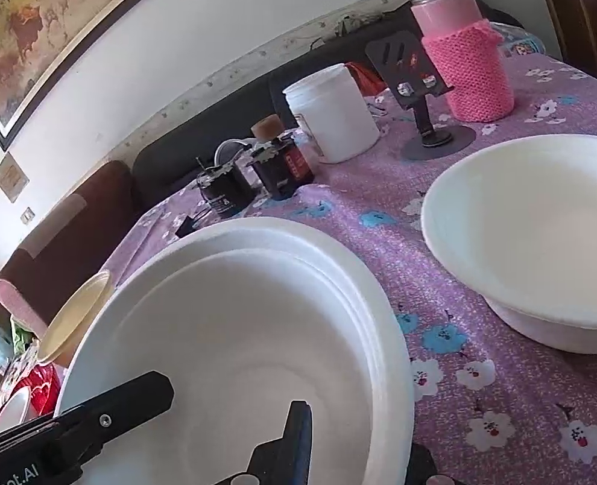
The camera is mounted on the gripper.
Where in the image do you see a pink flask, and how far from the camera (in metres)? (Use "none" if it's out of view.) Answer: 462,57, 0.32 m
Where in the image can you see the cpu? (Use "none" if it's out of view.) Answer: none
If I'm looking through this camera, how far away is the phone stand? (Use "none" if it's out of view.) Answer: 0.35 m
How far away from the viewer does the spot at 84,75 sit? Answer: 1.67 m
